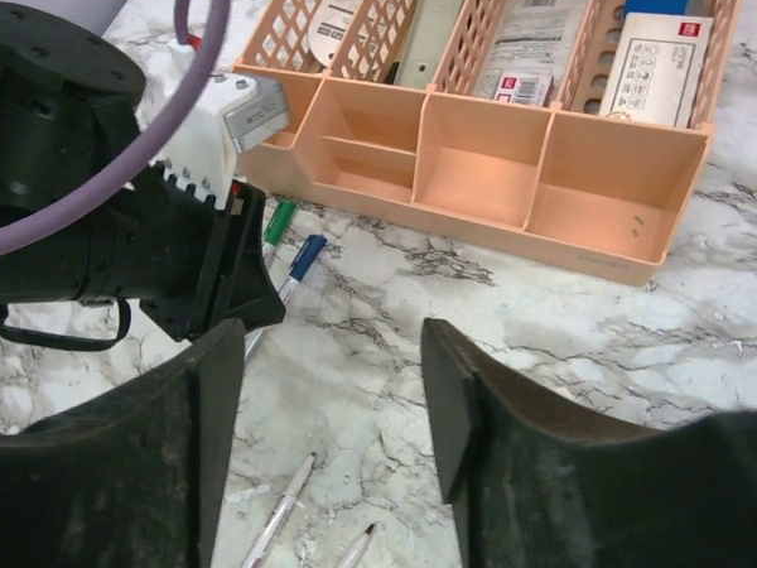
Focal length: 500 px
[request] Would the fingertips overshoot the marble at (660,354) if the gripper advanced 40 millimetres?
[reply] No.
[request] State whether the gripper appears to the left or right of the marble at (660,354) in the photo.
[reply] left
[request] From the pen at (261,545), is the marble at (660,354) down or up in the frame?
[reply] up
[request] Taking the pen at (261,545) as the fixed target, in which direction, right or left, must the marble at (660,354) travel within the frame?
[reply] left
